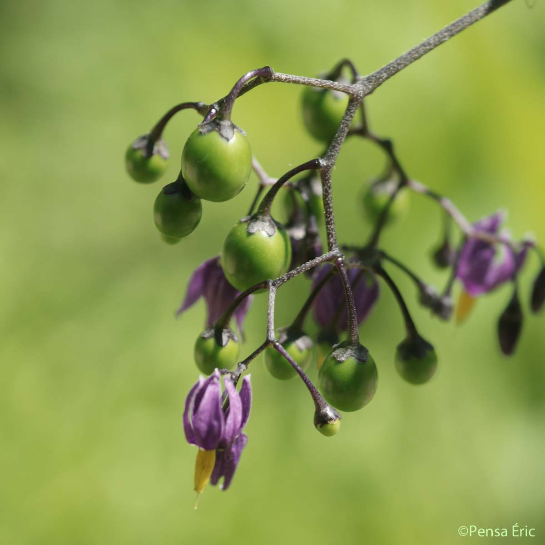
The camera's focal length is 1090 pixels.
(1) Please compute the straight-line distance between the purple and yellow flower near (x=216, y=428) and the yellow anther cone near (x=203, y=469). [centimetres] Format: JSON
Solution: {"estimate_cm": 0.6}
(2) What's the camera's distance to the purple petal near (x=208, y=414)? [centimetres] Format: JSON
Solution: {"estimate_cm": 10.9}
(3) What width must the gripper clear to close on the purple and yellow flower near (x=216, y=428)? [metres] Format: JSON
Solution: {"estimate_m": 0.006}
